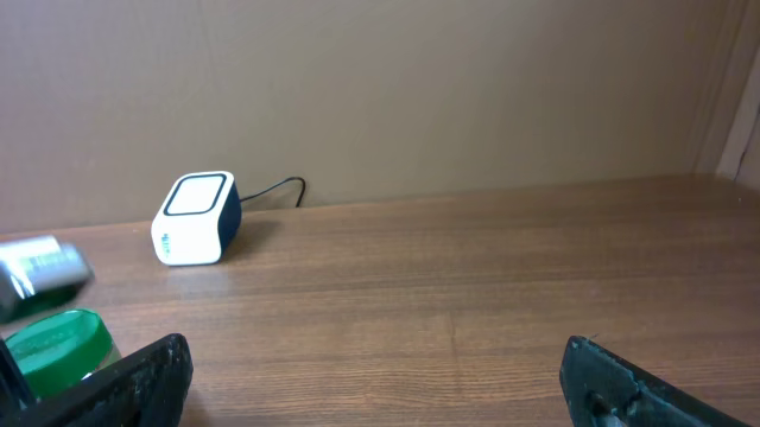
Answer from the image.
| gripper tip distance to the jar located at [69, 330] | 26.1 centimetres |
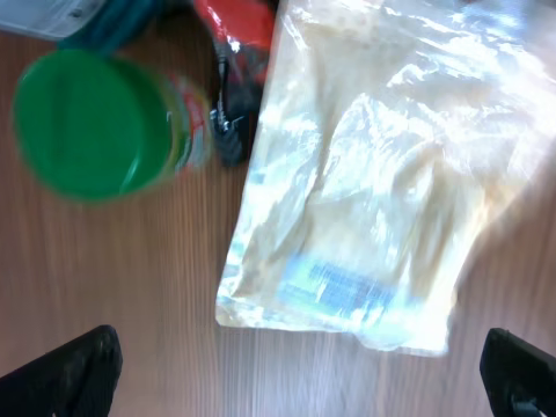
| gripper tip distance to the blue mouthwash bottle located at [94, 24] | 23.7 centimetres |
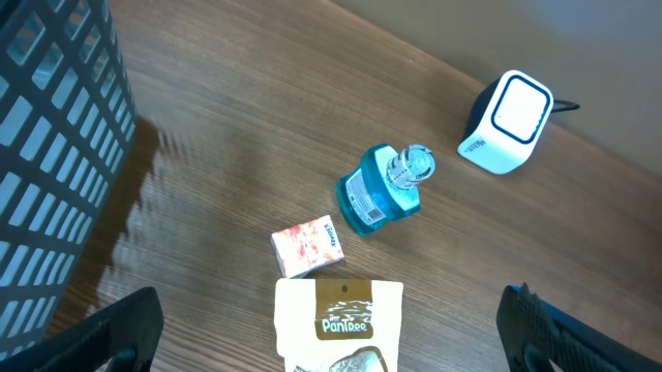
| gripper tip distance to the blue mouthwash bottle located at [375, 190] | 23.4 centimetres |
